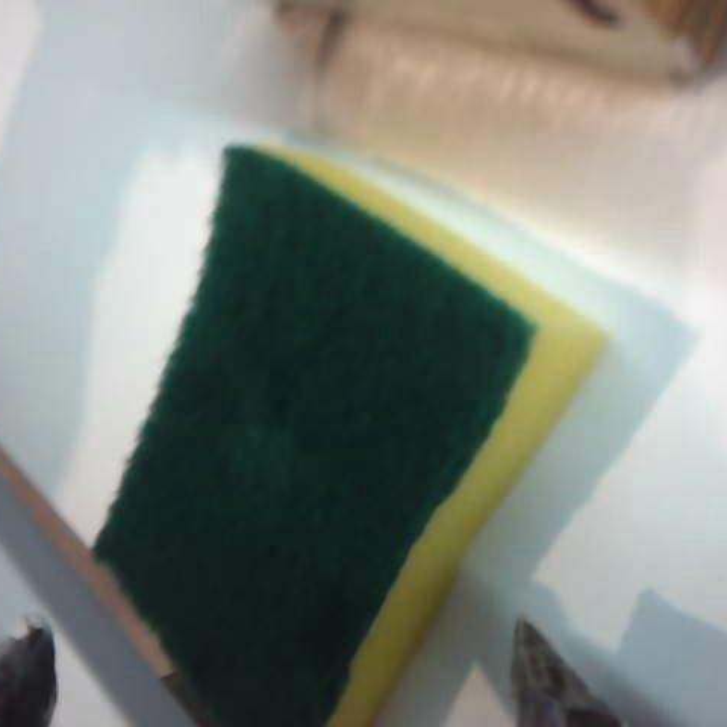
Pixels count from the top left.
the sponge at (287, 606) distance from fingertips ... 0.033 m.
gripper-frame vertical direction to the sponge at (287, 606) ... Down.
